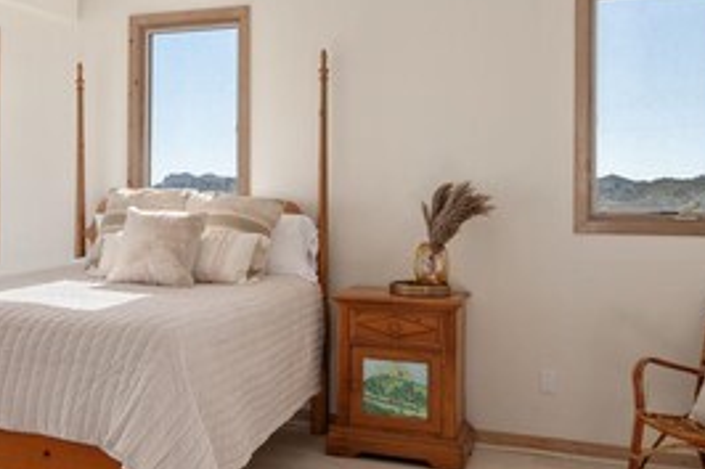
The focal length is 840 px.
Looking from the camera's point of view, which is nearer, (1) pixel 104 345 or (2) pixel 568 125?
(1) pixel 104 345

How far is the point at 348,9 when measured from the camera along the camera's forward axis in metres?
4.69

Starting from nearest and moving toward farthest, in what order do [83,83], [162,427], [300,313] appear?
[162,427] → [300,313] → [83,83]

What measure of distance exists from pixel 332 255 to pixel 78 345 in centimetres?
230

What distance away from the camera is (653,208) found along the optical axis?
4427mm

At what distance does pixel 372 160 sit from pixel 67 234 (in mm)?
1974

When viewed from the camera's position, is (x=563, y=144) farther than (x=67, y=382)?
Yes

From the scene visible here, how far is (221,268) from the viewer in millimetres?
4027

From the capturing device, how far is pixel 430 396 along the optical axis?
4.10m

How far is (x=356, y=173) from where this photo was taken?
4699 mm

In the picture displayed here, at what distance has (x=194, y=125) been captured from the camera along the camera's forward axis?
16.4 feet

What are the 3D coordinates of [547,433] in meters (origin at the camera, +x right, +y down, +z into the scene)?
(0.93, 0.98, 4.52)

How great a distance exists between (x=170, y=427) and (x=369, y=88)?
264 centimetres

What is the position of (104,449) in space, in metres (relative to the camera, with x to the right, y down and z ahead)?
(-0.74, 0.64, 2.45)

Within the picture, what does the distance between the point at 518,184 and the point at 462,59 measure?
0.71 m

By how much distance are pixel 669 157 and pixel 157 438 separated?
3008 mm

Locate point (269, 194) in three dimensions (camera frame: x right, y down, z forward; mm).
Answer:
(-494, -231, 4807)

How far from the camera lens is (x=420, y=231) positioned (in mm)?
4646

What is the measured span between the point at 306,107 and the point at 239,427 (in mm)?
2246

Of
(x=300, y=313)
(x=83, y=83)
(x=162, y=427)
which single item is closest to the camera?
(x=162, y=427)

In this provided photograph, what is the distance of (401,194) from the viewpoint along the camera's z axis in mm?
4649

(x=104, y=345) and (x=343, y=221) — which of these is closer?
(x=104, y=345)

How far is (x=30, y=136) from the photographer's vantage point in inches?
202
